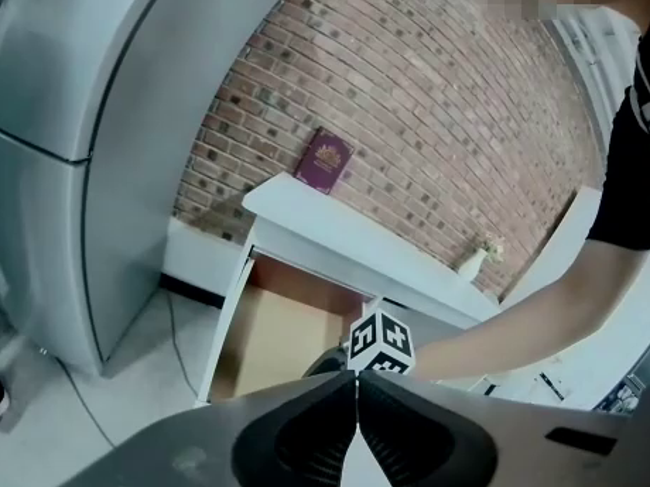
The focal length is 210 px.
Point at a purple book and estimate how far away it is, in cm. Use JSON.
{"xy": [325, 161], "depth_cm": 77.0}
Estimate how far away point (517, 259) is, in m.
1.385
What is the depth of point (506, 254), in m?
1.326
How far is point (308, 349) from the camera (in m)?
0.479
